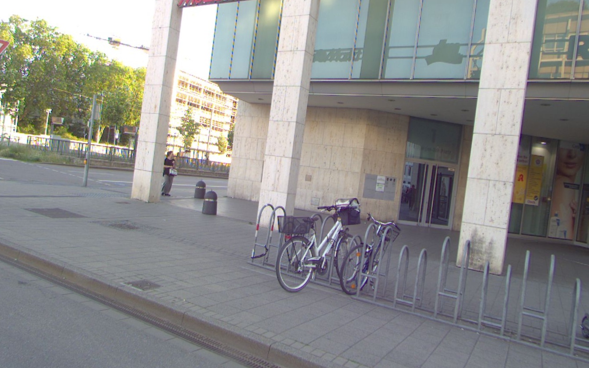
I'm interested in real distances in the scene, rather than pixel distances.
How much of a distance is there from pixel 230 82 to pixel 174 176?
13.7 feet

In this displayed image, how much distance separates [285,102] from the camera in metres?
11.5

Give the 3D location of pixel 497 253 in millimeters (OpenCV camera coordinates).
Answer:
(4093, 1351, 9038)

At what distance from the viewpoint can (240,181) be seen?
19.2 metres

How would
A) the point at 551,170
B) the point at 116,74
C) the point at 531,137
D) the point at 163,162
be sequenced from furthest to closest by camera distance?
the point at 116,74, the point at 551,170, the point at 531,137, the point at 163,162

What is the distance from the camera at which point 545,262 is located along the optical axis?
1186cm

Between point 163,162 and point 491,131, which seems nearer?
point 491,131

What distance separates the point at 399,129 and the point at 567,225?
8.54 m

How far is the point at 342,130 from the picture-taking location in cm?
1731

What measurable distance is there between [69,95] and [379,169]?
75.9 metres

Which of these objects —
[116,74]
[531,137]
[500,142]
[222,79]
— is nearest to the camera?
[500,142]

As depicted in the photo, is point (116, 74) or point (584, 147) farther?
point (116, 74)

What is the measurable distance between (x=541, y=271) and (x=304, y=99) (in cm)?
687

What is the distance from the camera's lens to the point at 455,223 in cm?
1788

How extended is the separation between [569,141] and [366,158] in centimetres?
889

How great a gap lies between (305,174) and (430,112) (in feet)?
17.5

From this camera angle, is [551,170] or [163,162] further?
[551,170]

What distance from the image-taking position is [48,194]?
12684 millimetres

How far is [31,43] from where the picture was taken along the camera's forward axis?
242 ft

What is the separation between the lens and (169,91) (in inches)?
551

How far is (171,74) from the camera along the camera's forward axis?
13985 mm

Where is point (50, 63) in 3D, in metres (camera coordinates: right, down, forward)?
(-43.28, -20.49, 73.79)

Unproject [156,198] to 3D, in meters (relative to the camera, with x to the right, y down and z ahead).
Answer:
(-4.57, 0.45, 14.08)
